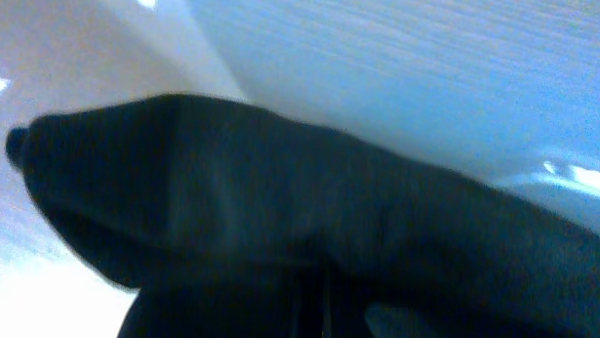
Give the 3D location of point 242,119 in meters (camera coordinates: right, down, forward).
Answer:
(-0.030, -0.025, 0.164)

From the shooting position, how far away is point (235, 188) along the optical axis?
0.160m

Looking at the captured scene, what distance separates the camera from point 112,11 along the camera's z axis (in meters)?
0.185

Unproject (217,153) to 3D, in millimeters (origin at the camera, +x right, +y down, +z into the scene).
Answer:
(-43, -8, 163)

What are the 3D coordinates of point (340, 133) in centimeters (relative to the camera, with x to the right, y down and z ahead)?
(2.0, -1.7, 15.5)

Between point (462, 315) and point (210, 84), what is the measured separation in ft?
0.559

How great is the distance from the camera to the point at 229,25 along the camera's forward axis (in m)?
0.171

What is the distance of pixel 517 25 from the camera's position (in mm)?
145

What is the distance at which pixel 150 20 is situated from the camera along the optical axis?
0.180m

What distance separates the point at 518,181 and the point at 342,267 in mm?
87

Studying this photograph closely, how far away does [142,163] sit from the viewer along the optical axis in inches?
6.73

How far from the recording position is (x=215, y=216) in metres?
0.161

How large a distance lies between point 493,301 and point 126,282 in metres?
0.183

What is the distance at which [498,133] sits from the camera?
0.466ft

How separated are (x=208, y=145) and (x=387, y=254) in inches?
4.11

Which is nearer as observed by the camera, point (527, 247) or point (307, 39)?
point (527, 247)

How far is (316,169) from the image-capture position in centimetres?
15.6

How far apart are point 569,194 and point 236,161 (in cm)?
15.1

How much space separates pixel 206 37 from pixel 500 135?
0.155 metres

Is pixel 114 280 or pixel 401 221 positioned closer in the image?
pixel 401 221
